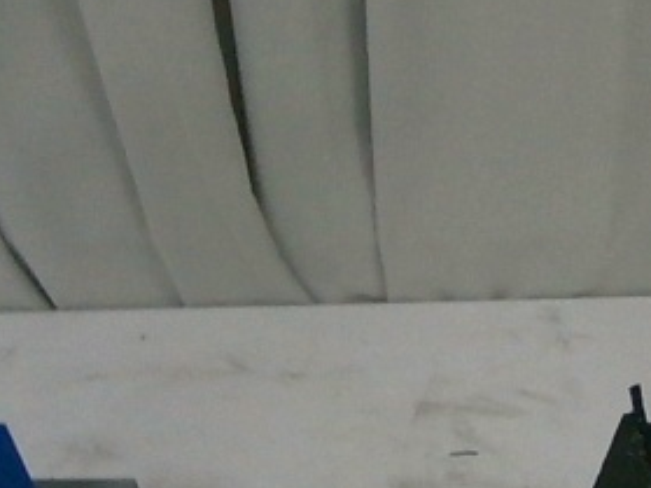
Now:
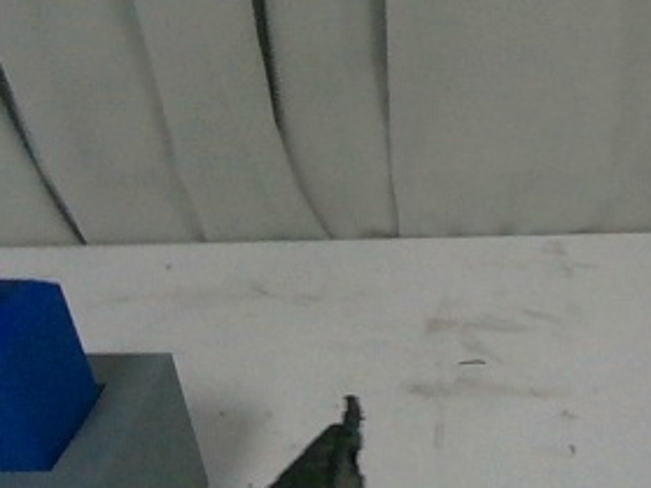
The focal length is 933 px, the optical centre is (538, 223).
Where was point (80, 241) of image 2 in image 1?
[50, 306]
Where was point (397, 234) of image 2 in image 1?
[385, 299]
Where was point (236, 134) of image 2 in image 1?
[211, 203]
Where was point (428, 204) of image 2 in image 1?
[416, 270]
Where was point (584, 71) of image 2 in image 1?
[582, 138]
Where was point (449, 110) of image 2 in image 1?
[438, 178]
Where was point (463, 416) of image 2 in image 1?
out of view
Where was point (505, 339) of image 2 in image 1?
[498, 425]
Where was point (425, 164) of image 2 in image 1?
[413, 231]
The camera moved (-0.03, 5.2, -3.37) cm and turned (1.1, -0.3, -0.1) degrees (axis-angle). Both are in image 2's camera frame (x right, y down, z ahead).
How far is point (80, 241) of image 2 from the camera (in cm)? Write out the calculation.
Same point in image 1: (50, 306)
Lens distortion: small
With the camera's turn undone = (50, 306) rotated by (-1.1, 0.3, 0.1) degrees = (55, 323)
Disparity in y = 323 − 241 = 82 px
Pixels from centre = 323 − 223 = 100 px
Depth = (focal length × move down − pixels from centre × move ahead) / disparity = (933 × 5.2 − 100 × (-3.37)) / 82 = (4851.6 − (-337)) / 82 = 5188.6 / 82 = 63.3 cm
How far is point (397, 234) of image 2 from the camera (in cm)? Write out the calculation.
Same point in image 1: (385, 299)
Lens distortion: small
With the camera's turn undone = (385, 299) rotated by (-1.1, 0.3, 0.1) degrees = (390, 317)
Disparity in y = 317 − 234 = 83 px
Pixels from centre = 317 − 223 = 94 px
Depth = (focal length × move down − pixels from centre × move ahead) / disparity = (933 × 5.2 − 94 × (-3.37)) / 83 = (4851.6 − (-316.78)) / 83 = 5168.38 / 83 = 62.3 cm
